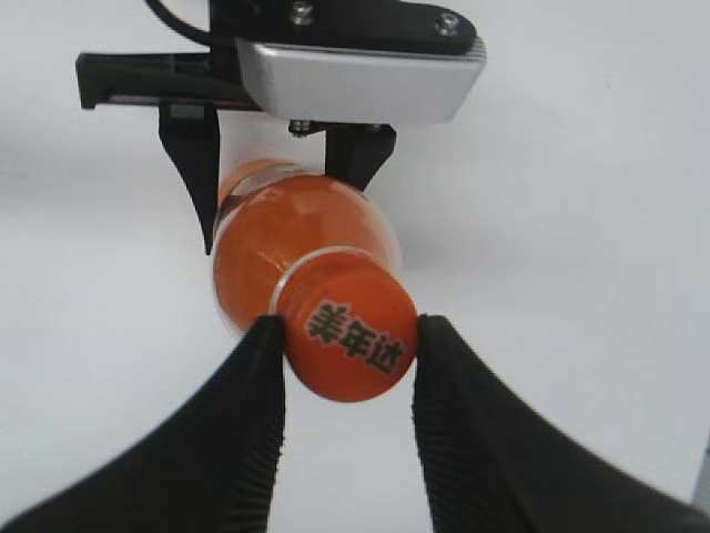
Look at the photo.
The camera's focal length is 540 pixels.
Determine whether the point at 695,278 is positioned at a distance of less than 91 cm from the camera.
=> Yes
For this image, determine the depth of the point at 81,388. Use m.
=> It's roughly 0.329 m from the lens.
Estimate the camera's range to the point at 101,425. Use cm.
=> Depth: 33.4 cm.
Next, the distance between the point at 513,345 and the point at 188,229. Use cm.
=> About 24.1 cm, straight-line.
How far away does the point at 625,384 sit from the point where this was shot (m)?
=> Maybe 0.427 m.
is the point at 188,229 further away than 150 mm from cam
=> Yes
